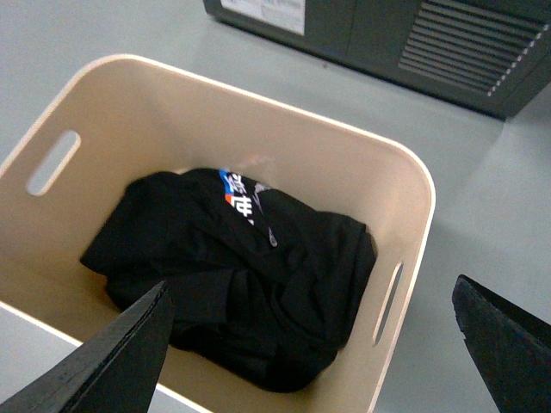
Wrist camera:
Find the black clothes and give the pixel. Answer "can't see it" if you can't see it.
(233, 284)

